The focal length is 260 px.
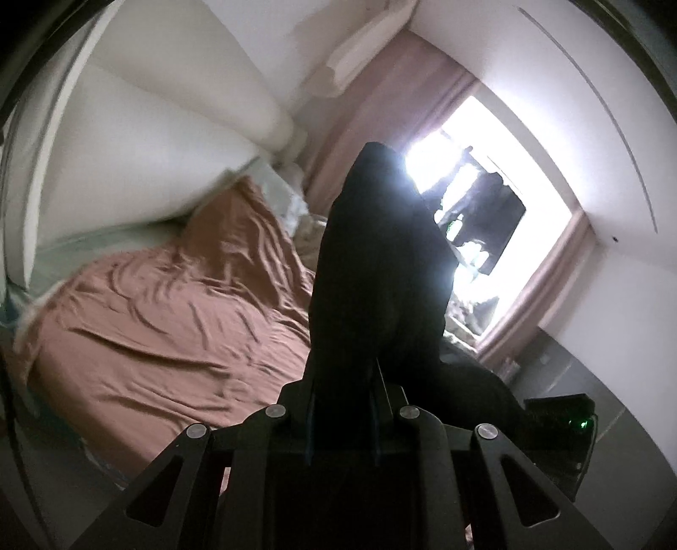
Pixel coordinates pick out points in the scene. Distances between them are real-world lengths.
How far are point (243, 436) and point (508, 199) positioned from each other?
280.4 centimetres

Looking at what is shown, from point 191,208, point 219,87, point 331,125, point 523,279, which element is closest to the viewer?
point 219,87

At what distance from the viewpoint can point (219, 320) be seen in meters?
0.599

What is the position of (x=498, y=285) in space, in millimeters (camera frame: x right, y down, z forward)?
(1633, -64, 2330)

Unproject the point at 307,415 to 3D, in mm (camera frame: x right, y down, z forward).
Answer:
(-10, 39, 76)

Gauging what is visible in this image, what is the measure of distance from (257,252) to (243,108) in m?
0.601

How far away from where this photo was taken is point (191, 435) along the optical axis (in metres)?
0.061

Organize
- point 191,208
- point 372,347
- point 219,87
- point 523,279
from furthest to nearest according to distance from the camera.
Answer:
point 523,279, point 191,208, point 219,87, point 372,347

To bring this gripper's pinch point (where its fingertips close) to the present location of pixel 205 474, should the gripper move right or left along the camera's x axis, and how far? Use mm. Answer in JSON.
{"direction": "left", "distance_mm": 36}

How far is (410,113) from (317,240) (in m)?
1.184

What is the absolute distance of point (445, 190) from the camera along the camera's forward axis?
207.6 cm

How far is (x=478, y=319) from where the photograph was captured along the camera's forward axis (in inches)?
94.33

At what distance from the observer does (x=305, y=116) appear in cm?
149.4

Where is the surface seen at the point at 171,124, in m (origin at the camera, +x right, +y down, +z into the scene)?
(-0.458, -0.456, 0.483)

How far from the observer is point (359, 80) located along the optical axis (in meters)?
1.384

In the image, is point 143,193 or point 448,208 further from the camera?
point 448,208

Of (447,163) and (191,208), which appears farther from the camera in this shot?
(447,163)

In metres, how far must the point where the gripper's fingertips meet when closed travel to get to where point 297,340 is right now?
0.677

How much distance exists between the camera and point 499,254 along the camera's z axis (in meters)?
2.249

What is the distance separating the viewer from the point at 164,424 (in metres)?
0.292

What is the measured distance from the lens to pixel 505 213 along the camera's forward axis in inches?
83.41

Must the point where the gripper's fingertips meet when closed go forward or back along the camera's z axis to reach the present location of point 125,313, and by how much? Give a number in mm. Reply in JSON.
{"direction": "forward", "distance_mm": 255}

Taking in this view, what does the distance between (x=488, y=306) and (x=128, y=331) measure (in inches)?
109.53

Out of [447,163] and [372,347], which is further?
[447,163]

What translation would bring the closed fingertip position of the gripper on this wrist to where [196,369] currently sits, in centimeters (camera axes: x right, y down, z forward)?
(-27.9, 11.7, 30.3)

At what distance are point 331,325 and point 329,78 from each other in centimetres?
163.3

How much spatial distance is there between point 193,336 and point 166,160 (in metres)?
0.498
